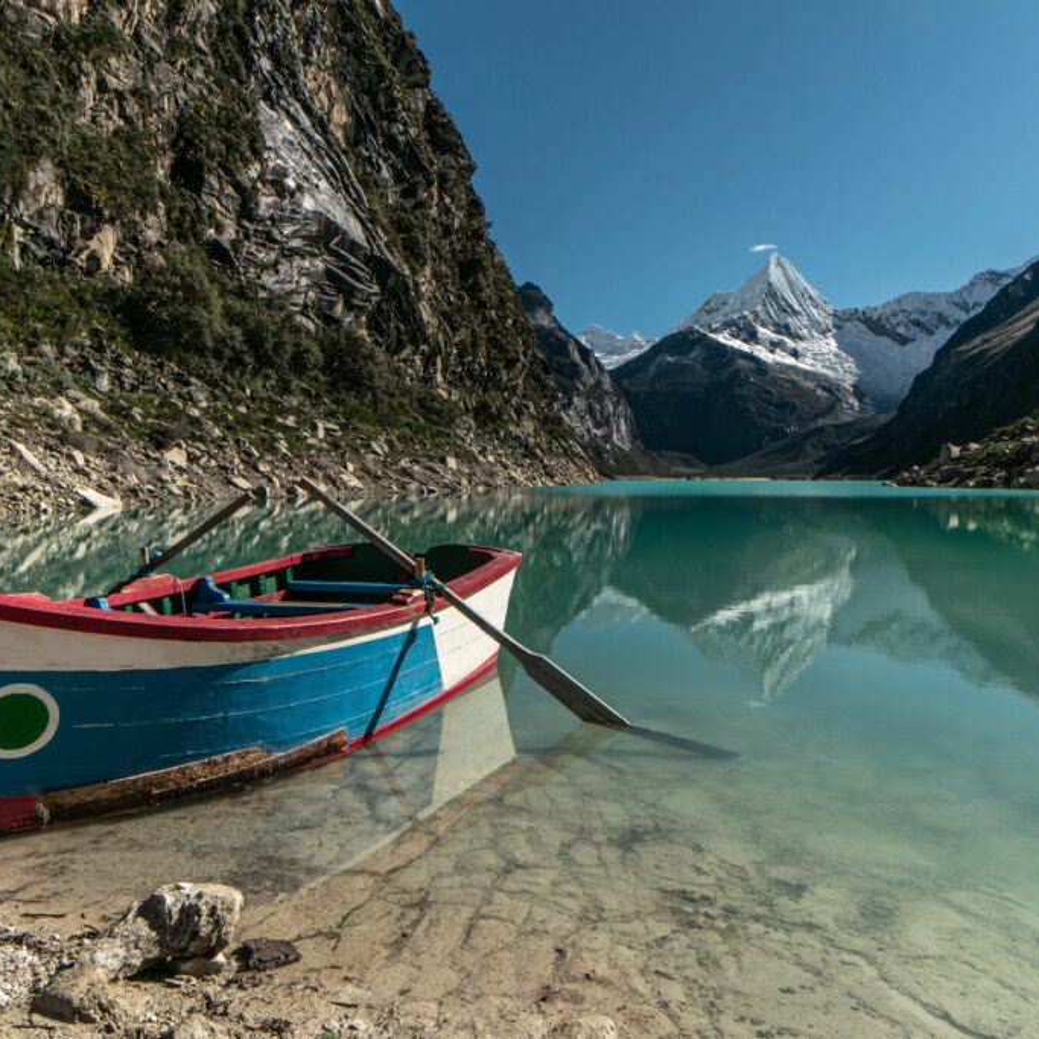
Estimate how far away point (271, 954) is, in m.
4.309
